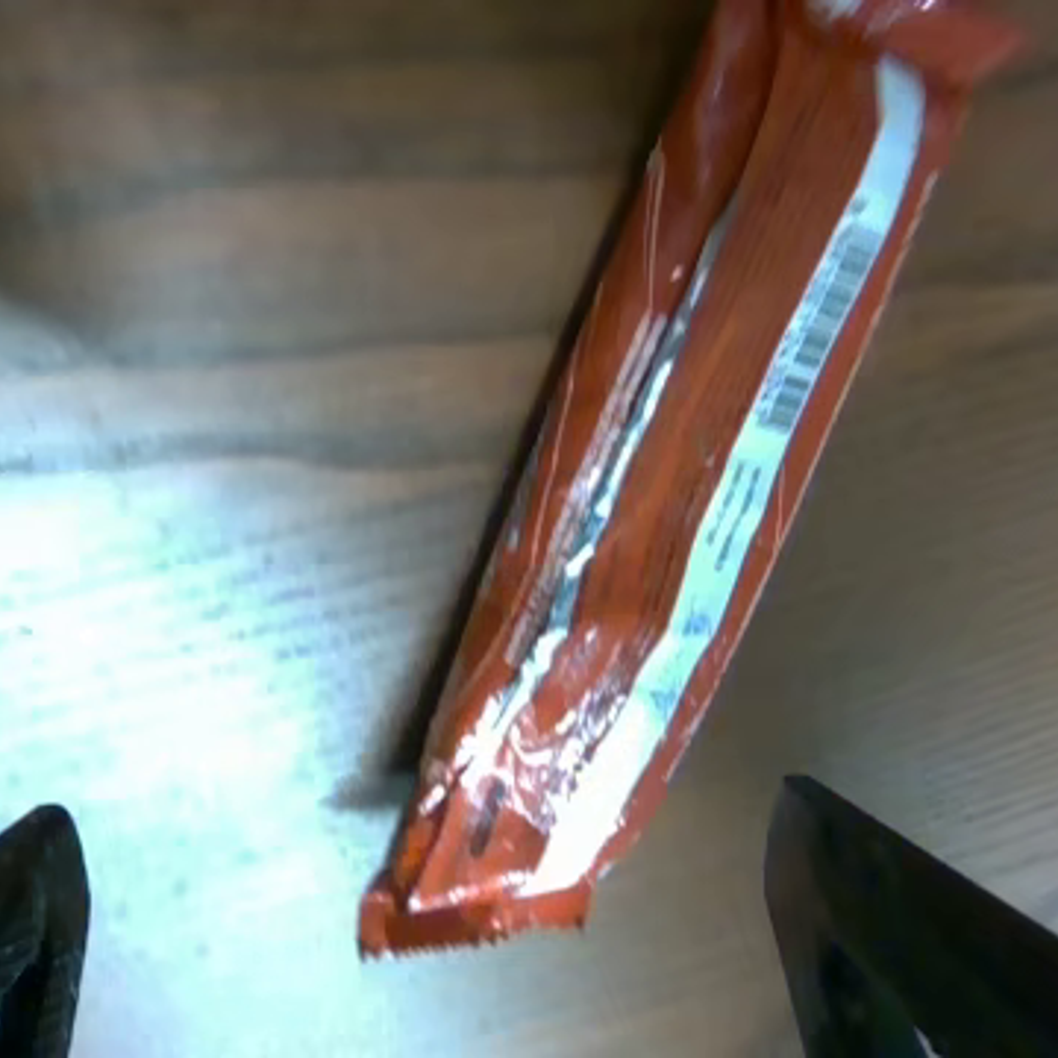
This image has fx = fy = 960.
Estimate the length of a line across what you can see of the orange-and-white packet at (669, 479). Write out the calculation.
True size ≈ 4.5 cm
Endpoints: (545, 422), (783, 531)
Apparent size = √((783 − 545)² + (531 − 422)²) = 262 px
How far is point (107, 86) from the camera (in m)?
0.121
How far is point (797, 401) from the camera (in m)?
0.150
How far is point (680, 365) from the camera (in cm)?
14.6
